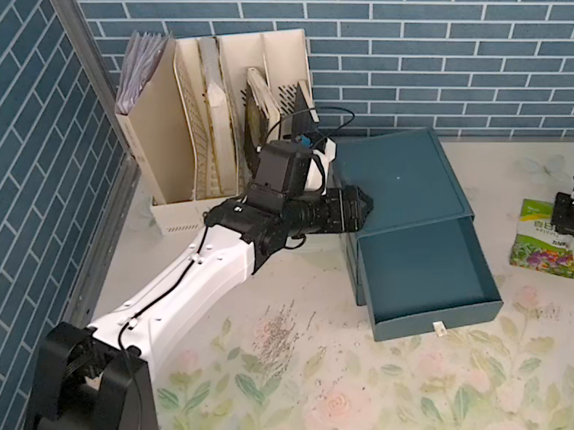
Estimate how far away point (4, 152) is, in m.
0.832
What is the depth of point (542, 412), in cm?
86.2
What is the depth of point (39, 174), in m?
0.928
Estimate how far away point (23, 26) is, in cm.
89.0
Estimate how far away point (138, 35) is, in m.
0.990
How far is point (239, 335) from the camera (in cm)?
93.3
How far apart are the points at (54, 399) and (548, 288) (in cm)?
81.5
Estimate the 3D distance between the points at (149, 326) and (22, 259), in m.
0.559
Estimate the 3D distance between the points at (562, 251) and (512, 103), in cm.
35.6
